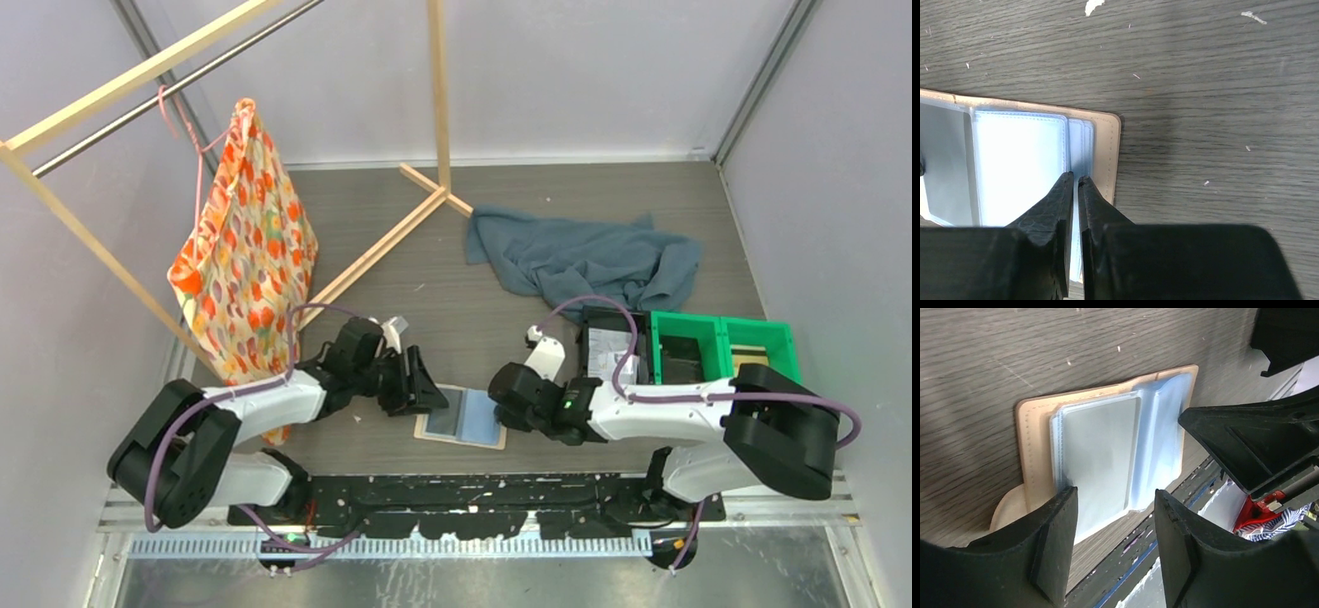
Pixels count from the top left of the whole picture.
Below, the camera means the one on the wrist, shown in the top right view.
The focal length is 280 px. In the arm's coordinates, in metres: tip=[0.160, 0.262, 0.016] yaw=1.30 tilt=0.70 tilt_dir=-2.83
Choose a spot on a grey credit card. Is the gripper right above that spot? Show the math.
Grey credit card: at (939, 157)
Going straight down, the gripper lands at: (1080, 177)
Gap right in the image ~ -0.102 m
Gap up in the image ~ -0.001 m
Image right, in the arm's axes = (cos(yaw), sin(yaw)) = (cos(1.30), sin(1.30)) = (0.267, 0.964)
Image up, in the arm's axes = (-sin(yaw), cos(yaw)) = (-0.964, 0.267)
Move = gap right * image right + gap up * image up = -0.102 * (0.267, 0.964) + (-0.001) * (-0.964, 0.267) = (-0.026, -0.099) m
Target = tip + move = (0.160, 0.262) + (-0.026, -0.099) = (0.134, 0.163) m
Length of the move = sqrt((-0.026)**2 + (-0.099)**2) = 0.102 m
Lined up (within 0.02 m)? 0.102 >= 0.02, so no
